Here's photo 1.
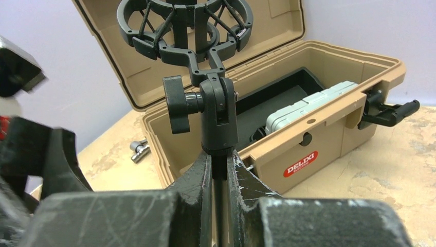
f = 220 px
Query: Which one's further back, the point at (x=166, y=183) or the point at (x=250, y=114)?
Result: the point at (x=250, y=114)
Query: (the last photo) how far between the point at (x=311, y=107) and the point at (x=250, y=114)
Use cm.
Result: 17.6 centimeters
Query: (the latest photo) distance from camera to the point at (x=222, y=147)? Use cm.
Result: 11.9 centimeters
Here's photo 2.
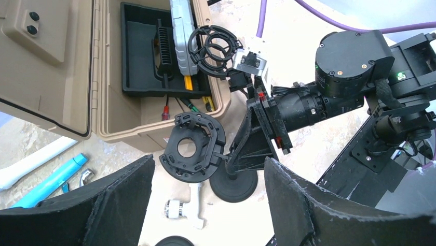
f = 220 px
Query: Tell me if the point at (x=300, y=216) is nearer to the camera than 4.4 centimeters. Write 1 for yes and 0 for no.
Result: 0
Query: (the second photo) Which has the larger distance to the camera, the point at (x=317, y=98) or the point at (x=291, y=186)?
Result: the point at (x=317, y=98)
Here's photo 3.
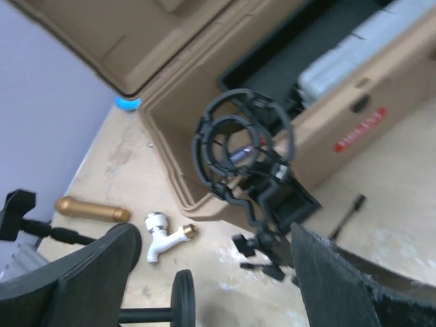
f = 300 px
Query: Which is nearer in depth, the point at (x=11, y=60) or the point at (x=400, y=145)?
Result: the point at (x=400, y=145)
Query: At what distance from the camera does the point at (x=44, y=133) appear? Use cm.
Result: 77.7 centimeters
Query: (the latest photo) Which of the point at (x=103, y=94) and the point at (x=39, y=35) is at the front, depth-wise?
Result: the point at (x=39, y=35)
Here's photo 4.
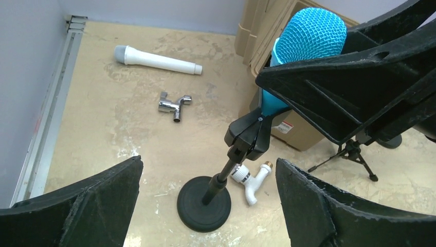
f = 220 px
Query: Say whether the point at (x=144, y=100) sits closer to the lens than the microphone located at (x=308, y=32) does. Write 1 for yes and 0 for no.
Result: 0
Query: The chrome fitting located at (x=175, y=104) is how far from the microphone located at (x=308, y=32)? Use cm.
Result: 42.9 centimeters
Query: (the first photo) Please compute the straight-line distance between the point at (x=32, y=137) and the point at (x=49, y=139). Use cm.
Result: 1.6 centimeters
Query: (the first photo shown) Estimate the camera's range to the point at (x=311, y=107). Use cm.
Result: 37.5 centimeters
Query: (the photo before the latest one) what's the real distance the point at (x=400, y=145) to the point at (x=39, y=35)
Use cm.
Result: 80.5 centimeters
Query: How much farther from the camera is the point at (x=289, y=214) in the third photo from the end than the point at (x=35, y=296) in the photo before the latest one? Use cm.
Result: 2.8 centimeters
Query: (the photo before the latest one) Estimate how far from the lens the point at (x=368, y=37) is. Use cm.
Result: 29.7 centimeters
